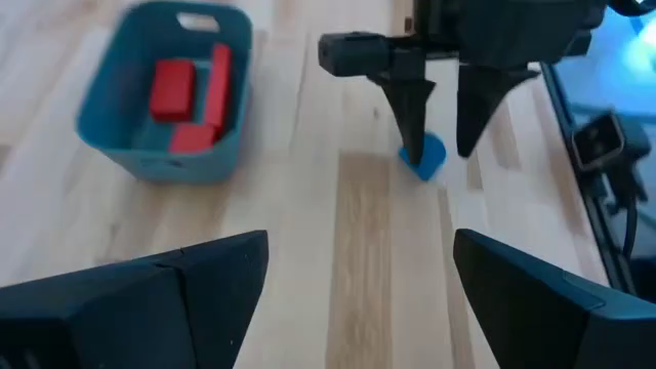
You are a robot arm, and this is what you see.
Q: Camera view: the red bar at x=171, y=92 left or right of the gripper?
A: left
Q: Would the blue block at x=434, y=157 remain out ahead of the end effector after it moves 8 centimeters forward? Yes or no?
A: yes
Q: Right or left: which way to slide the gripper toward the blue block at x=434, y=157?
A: right
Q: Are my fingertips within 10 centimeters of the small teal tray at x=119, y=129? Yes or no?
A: no
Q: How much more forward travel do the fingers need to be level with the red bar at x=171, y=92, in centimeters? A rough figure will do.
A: 21 centimeters
